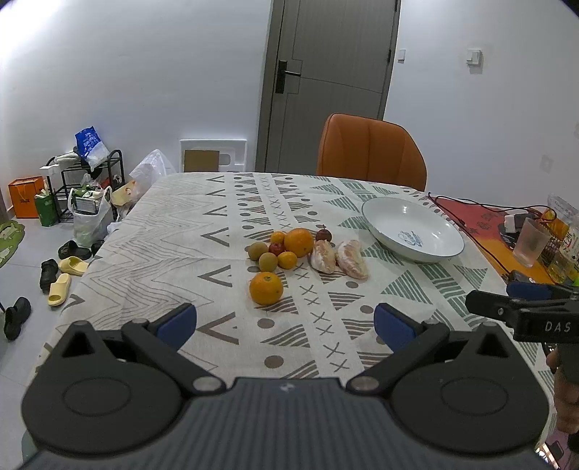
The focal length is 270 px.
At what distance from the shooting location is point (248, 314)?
0.287 metres

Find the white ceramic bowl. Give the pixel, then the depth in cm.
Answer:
(413, 231), 49.3 cm

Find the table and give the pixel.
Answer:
[152, 231]

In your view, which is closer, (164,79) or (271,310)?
(271,310)

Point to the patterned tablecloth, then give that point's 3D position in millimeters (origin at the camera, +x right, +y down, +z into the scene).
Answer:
[174, 246], at (-165, 7, 370)

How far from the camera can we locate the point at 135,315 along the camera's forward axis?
0.846ft

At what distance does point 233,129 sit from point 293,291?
64.17 inches

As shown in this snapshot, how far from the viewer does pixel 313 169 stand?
75.62 inches

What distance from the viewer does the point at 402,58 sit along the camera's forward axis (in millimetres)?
1402

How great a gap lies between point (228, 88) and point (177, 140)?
19.57 inches

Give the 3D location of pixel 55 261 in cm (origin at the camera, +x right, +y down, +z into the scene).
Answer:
(-151.2, 13.0, 127.4)

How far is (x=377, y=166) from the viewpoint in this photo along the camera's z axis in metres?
0.971

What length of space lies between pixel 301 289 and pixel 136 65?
6.156 ft

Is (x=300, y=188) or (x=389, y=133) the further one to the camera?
(x=389, y=133)

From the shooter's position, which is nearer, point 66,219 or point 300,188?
point 300,188

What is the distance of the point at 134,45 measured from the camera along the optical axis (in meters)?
1.216

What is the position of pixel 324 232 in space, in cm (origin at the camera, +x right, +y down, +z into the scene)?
(5.9, -1.4, 42.2)

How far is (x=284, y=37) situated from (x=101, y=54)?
1.284 metres

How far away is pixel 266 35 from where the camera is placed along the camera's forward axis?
1358mm

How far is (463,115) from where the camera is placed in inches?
39.45
